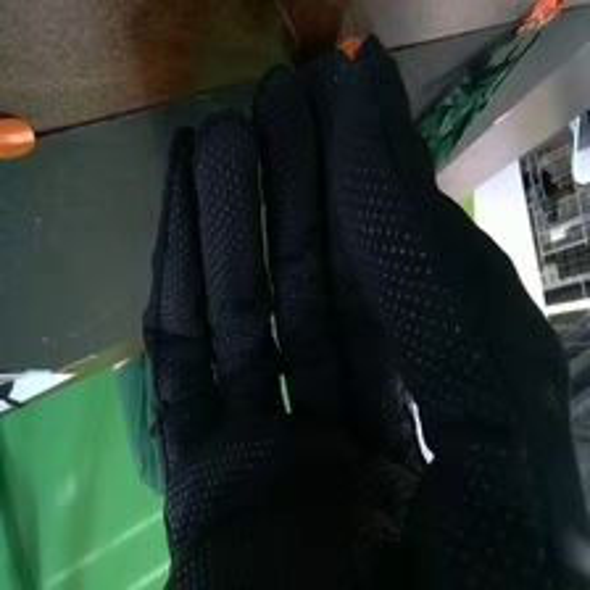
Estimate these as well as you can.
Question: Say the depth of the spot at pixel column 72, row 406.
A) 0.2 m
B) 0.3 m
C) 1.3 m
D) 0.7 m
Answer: C

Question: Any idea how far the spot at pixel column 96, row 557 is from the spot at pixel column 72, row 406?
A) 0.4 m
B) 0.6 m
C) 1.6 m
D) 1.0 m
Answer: A

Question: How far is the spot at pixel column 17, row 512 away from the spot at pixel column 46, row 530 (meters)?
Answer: 0.1 m

